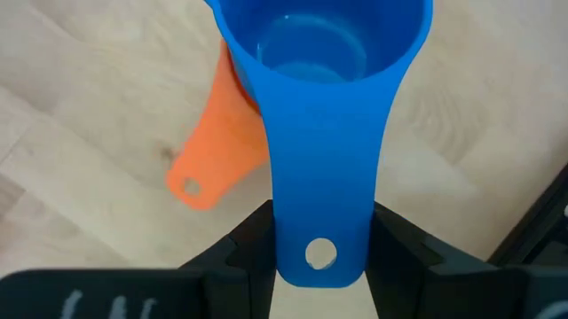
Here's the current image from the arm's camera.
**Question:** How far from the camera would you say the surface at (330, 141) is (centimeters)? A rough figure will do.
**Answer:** Estimated at 9 centimeters.

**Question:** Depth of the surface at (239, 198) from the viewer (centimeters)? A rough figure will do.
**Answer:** About 19 centimeters from the camera.

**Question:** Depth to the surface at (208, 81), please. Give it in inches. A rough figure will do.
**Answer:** Roughly 7 inches from the viewpoint.

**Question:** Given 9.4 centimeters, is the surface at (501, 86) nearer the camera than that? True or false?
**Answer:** false

